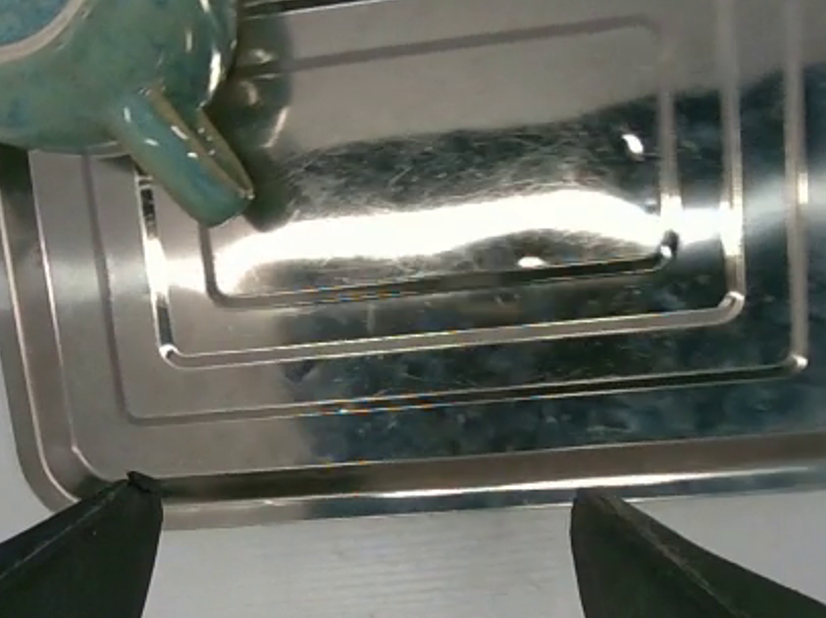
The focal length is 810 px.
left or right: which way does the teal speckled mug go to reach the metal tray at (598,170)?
right

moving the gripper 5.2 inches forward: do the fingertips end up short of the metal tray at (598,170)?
yes

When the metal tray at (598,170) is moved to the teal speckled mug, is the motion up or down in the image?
up

